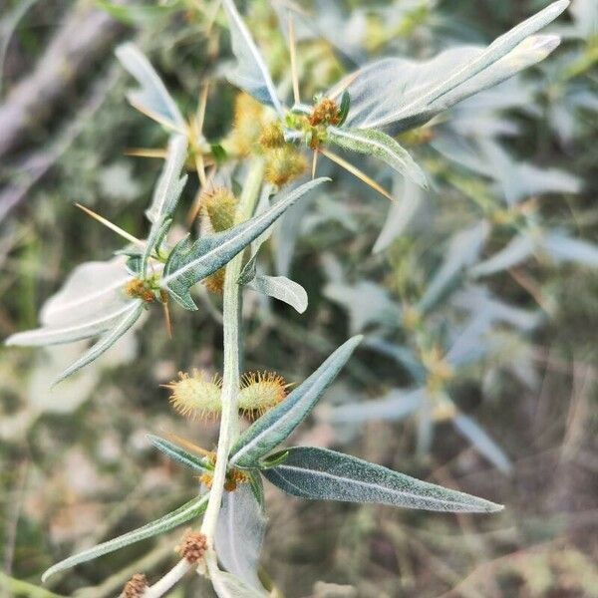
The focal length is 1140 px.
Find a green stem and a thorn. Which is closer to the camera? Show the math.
Green stem: pixel (231, 356), depth ≈ 18.8 cm
Thorn: pixel (294, 60), depth ≈ 22.6 cm
Comparison: 18.8 < 22.6
Closer to the camera: green stem
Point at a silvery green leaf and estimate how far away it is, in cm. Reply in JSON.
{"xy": [365, 482], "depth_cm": 18.3}
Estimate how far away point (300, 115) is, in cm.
21.1
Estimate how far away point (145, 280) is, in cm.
19.7
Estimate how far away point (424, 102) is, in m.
0.195
